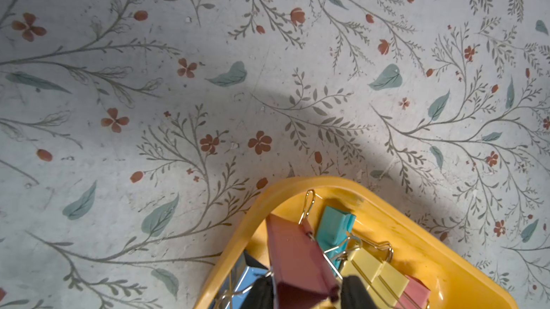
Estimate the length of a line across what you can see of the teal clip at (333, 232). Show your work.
Real size: about 2.3 cm
Opposite edges: (317, 228), (346, 237)
Apparent size = sqrt((346 - 317)^2 + (237 - 228)^2) = 30 px
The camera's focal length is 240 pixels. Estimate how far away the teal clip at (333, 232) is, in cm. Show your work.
Distance = focal length * real size / apparent size = 240 * 2.3 / 30 = 18.4 cm
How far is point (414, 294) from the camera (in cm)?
20.9
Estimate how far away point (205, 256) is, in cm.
17.6
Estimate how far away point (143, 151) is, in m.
0.159
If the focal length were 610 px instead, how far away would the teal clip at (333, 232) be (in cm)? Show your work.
Distance = focal length * real size / apparent size = 610 * 2.3 / 30 = 46.8 cm
